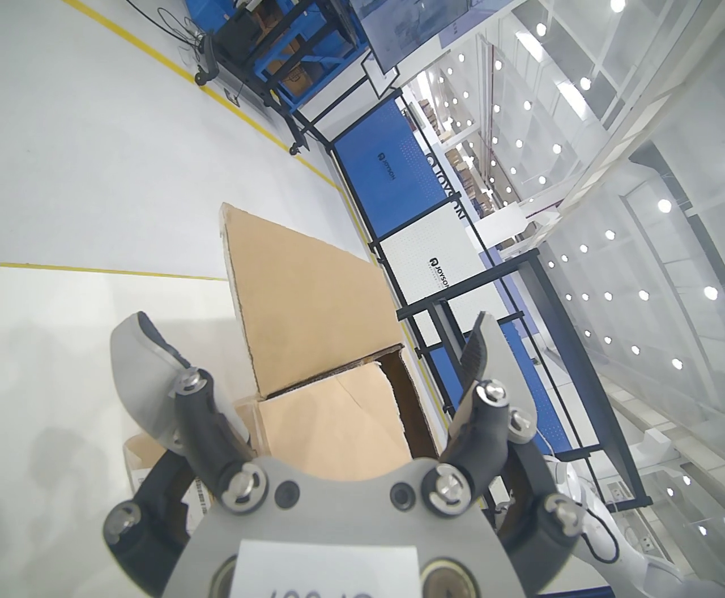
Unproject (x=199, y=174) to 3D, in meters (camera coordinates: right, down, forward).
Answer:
(-0.773, -0.679, 1.388)

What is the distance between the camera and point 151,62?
4.612ft

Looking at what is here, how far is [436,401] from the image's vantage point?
9.877 feet

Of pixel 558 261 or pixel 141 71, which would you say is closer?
pixel 141 71

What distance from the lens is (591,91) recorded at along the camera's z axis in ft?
11.289

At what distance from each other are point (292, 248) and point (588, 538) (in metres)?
0.580

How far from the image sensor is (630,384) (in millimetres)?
5139

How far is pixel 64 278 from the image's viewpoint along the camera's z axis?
0.221m

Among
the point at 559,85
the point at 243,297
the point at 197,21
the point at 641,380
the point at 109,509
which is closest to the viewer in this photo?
the point at 243,297

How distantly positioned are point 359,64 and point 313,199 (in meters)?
1.527

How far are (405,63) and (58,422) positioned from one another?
3.785m

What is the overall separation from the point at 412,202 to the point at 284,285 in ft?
10.707

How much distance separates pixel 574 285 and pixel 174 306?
748.4 centimetres

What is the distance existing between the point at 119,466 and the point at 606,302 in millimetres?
7558

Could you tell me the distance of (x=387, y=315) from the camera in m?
0.369

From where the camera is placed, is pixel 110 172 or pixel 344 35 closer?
pixel 110 172

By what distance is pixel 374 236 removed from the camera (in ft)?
10.978

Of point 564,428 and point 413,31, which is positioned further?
point 564,428

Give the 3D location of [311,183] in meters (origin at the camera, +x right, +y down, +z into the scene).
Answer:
(-0.345, -1.192, 2.664)

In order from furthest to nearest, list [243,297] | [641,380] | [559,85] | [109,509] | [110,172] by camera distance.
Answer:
[641,380]
[559,85]
[110,172]
[109,509]
[243,297]

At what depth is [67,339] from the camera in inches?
8.17

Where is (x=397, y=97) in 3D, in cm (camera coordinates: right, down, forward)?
(61.8, -249.1, 318.5)

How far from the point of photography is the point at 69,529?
16.1cm
